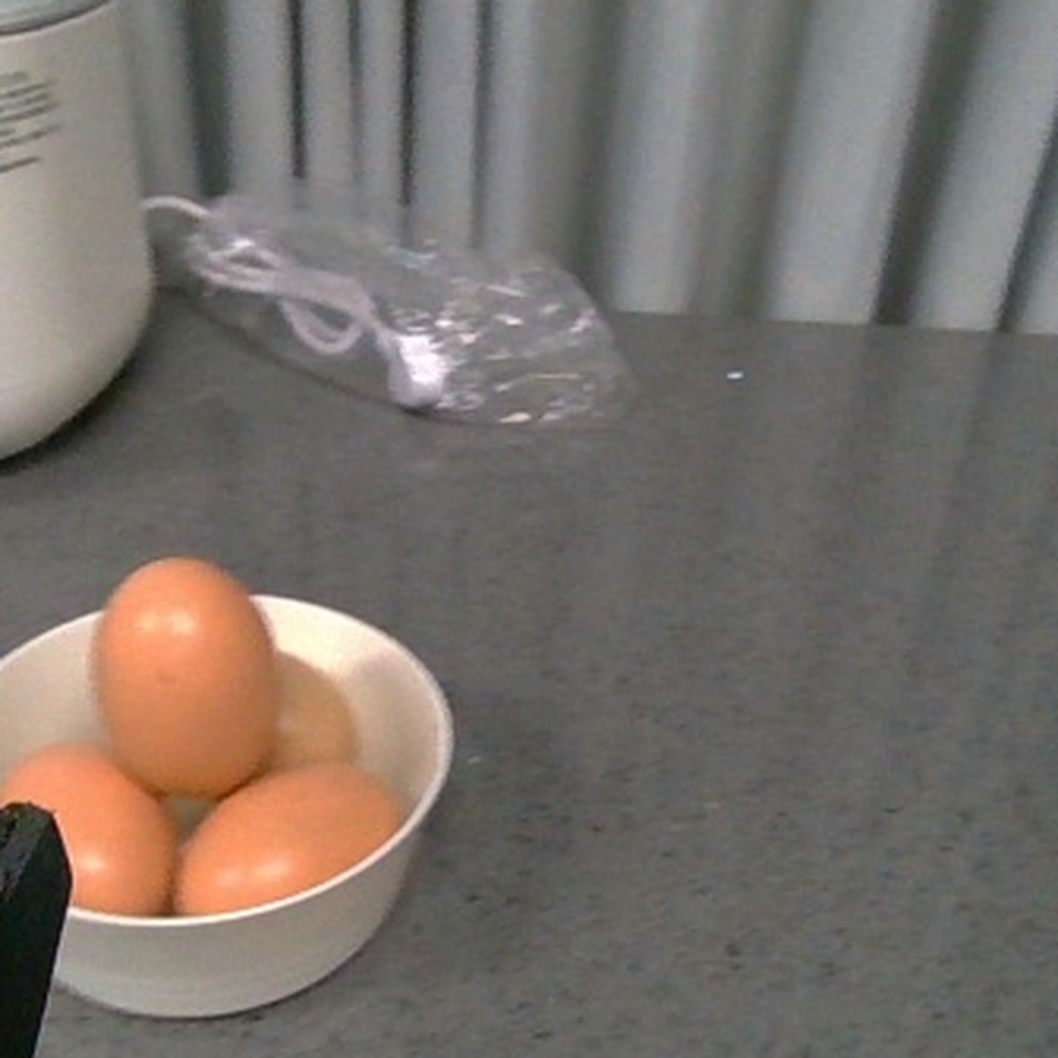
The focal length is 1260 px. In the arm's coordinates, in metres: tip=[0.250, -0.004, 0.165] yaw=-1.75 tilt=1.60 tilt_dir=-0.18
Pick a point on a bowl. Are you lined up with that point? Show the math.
Bowl: pixel (262, 939)
Spot straight below the gripper: below the picture
Gap right in the picture ≈ -0.047 m
Gap up in the picture ≈ 0.115 m
Picture right, in the arm's axes = (cos(yaw), sin(yaw)) = (cos(-1.75), sin(-1.75)) = (-0.178, -0.984)
Picture up, in the arm's axes = (-sin(yaw), cos(yaw)) = (0.984, -0.178)
Move = gap right × picture right + gap up × picture up = -0.047 × (-0.178, -0.984) + 0.115 × (0.984, -0.178) = (0.122, 0.026) m
New position = tip + move = (0.250, -0.004) + (0.122, 0.026) = (0.372, 0.022) m
Length of the move = √(0.122² + 0.026²) = 0.125 m
Lined up (within 0.02 m)? 0.125 ≥ 0.02, so no
